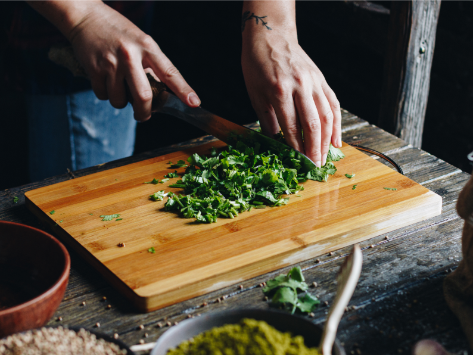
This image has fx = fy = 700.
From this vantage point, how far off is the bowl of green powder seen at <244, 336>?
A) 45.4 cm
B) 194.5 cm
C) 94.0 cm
A)
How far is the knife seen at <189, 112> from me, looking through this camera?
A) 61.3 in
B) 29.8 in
B)
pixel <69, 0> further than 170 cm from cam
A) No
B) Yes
A)
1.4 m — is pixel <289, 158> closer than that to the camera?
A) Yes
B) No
A)
